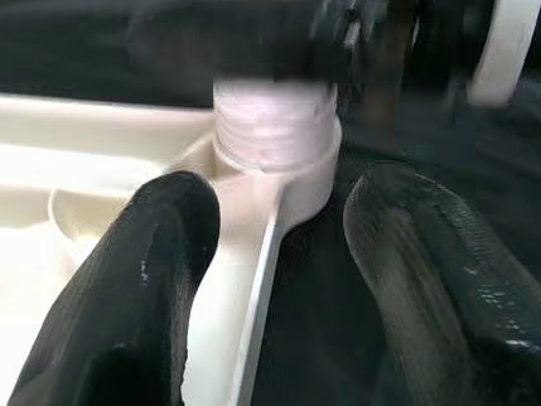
depth reading for the spot at pixel 162,275 - 6.6 cm
depth reading for the spot at pixel 399,237 - 7.7 cm
depth reading for the spot at pixel 377,175 - 9.1 cm
depth reading for the spot at pixel 280,53 - 13.7 cm
